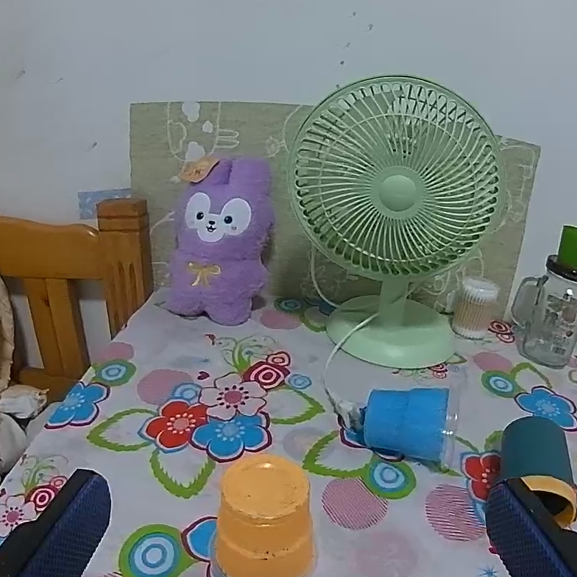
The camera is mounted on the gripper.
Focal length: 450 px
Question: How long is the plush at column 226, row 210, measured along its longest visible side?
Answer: Around 22.5 cm, longest side.

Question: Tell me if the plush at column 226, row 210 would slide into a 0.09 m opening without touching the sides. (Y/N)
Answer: N

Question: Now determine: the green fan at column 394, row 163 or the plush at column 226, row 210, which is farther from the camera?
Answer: Farther: the plush

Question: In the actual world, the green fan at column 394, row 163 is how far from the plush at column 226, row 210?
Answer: Estimated: 25.4 cm.

